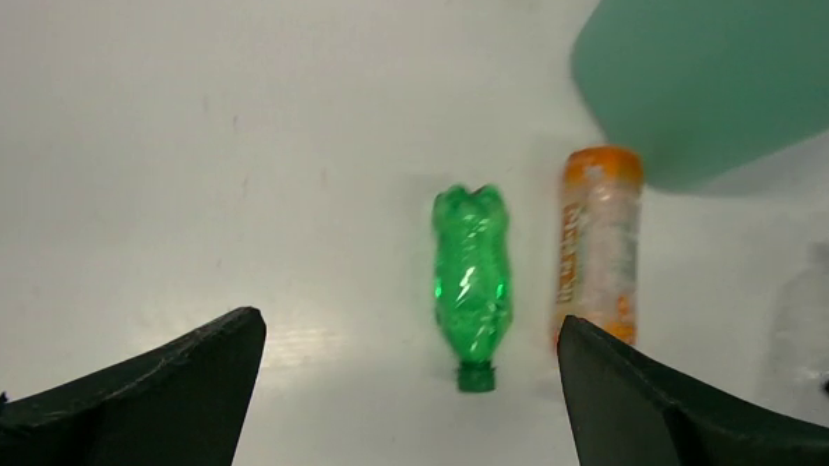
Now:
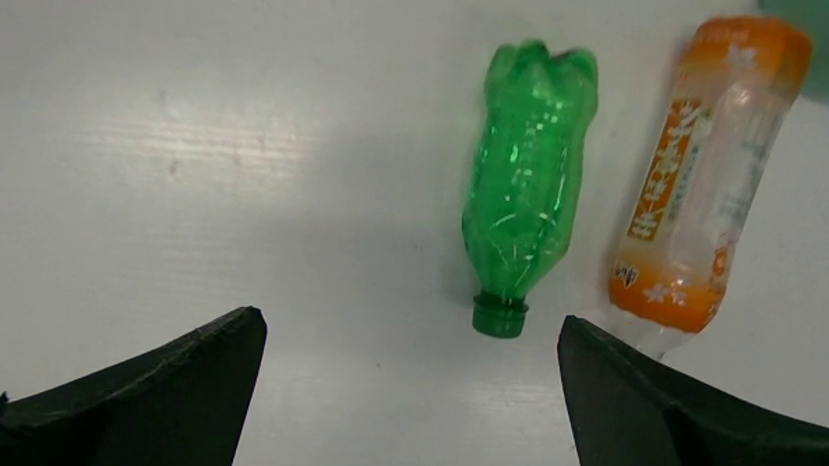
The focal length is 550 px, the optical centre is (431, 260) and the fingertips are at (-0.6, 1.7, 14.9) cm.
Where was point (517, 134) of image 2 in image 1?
[459, 246]
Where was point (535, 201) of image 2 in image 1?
[482, 286]
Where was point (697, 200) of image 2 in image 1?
[592, 266]
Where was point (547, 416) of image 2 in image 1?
[533, 458]
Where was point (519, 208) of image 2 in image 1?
[473, 292]
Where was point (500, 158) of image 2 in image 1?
[452, 264]
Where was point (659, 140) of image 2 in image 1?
[561, 236]
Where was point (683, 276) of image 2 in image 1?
[599, 320]
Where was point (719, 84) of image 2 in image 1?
[585, 190]
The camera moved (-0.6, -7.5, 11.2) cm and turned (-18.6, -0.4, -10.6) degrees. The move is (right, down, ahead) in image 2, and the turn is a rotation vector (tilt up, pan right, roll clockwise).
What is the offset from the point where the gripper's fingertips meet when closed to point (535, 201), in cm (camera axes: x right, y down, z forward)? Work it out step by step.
Same point in image 1: (482, 286)
Lens distortion: small
Corrected for the turn = (482, 286) rotated by (18.6, 0.4, 10.6) degrees = (499, 114)
Shift in y = 114 − 201 = -87 px
Pixels from centre = 114 − 260 = -146 px
Depth = (focal length × move down − pixels from centre × move ahead) ÷ shift = (550 × (-7.5) − (-146) × 11.2) ÷ (-87) = (-4125 − (-1635.2)) ÷ (-87) = -2489.8 ÷ (-87) = 28.6 cm
Right of the camera = (x − centre x) × depth ÷ focal length = (535 − 431) × 28.6 ÷ 550 = 5.4 cm
Down from the camera = (y − centre y) × depth ÷ focal length = (201 − 260) × 28.6 ÷ 550 = -3.1 cm
From the fingertips = (right, down, depth) − fingertips = (5.4, -3.1, 28.6) − (-0.6, 1.7, 14.9) = (6.0, -4.8, 13.7) cm
Between the fingers? no
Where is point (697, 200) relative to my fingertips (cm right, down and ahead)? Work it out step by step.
Same point in image 1: (592, 266)
Lens distortion: small
Corrected for the turn = (592, 266) rotated by (18.6, 0.4, 10.6) degrees = (616, 115)
Shift in y = 115 − 200 = -85 px
Pixels from centre = 115 − 260 = -145 px
Depth = (focal length × move down − pixels from centre × move ahead) ÷ shift = (550 × (-7.5) − (-145) × 11.2) ÷ (-85) = (-4125 − (-1624)) ÷ (-85) = -2501 ÷ (-85) = 29.4 cm
Right of the camera = (x − centre x) × depth ÷ focal length = (697 − 431) × 29.4 ÷ 550 = 14.2 cm
Down from the camera = (y − centre y) × depth ÷ focal length = (200 − 260) × 29.4 ÷ 550 = -3.2 cm
From the fingertips = (right, down, depth) − fingertips = (14.2, -3.2, 29.4) − (-0.6, 1.7, 14.9) = (14.8, -4.9, 14.5) cm
Between the fingers? no
